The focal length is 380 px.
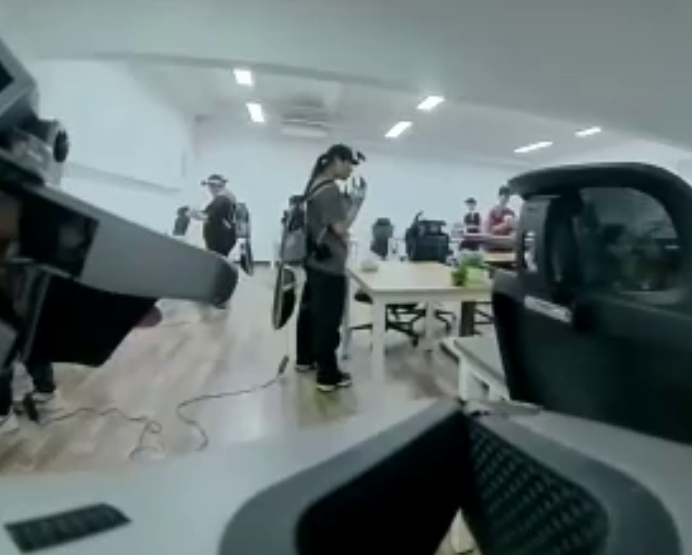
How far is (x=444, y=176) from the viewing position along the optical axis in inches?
171.08

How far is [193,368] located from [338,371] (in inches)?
40.59

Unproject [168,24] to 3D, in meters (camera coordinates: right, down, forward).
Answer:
(-1.262, -1.568, 2.194)

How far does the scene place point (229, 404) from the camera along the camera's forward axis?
2.230m

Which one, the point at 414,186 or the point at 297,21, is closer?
the point at 297,21

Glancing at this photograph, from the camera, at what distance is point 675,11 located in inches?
68.24

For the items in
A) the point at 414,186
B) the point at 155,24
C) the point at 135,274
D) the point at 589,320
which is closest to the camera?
the point at 135,274

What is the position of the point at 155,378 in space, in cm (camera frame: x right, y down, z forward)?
(-122.4, 65.6, 248.8)

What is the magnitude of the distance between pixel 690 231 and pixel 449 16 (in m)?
2.627

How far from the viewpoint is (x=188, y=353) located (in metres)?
2.951

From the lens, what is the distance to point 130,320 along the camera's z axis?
0.182 m

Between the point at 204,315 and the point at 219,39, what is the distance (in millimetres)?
2632

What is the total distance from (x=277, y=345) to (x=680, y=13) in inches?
166.51

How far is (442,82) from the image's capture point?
2.350 meters

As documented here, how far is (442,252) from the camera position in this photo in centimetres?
336.3

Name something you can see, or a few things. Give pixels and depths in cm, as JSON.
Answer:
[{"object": "chair", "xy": [642, 315], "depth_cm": 28.9}]

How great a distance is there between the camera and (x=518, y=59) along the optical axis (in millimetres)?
2260

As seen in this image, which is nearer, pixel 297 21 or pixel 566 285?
pixel 566 285
